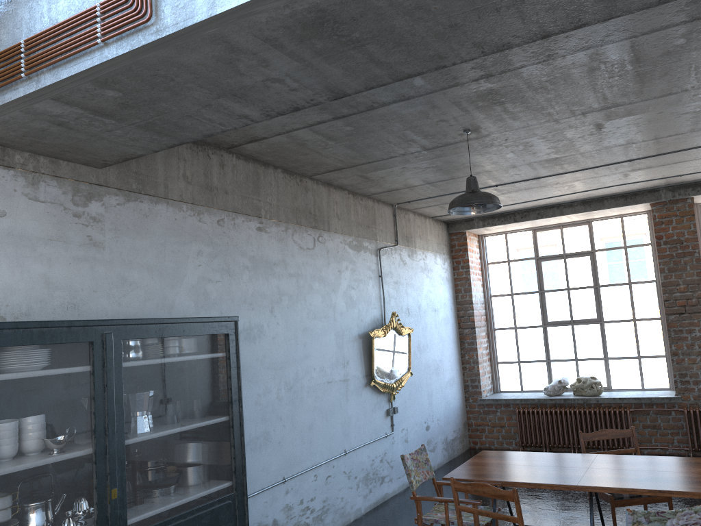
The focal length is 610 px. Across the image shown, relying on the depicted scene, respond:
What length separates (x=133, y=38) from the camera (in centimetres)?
269

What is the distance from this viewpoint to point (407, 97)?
187 inches

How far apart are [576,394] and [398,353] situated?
3452 millimetres

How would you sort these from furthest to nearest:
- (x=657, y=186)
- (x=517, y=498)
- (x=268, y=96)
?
(x=657, y=186)
(x=517, y=498)
(x=268, y=96)

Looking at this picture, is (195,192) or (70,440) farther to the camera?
(195,192)

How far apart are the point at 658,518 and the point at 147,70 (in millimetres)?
3638

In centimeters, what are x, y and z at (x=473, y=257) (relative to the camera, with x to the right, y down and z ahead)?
(218, -9, 1077)

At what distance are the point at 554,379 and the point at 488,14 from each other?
8.47m

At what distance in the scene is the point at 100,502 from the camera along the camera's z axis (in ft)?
11.3

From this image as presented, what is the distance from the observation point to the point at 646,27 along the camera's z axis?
3858 millimetres

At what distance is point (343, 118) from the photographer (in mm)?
5116

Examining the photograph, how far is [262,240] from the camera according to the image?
600 cm

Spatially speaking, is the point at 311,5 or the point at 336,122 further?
the point at 336,122

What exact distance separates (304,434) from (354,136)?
3.04m

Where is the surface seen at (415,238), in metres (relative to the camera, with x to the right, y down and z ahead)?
(1.00, -0.37, 9.36)

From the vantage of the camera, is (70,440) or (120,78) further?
(70,440)

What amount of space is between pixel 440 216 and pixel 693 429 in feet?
15.7

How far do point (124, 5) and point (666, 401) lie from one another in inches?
349

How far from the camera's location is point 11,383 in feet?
10.2

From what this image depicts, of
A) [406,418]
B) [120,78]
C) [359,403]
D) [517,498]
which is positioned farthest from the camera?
[406,418]

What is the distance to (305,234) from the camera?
669 cm

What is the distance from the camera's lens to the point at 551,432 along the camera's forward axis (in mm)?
9478

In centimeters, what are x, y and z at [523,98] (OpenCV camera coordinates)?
(141, -134, 494)
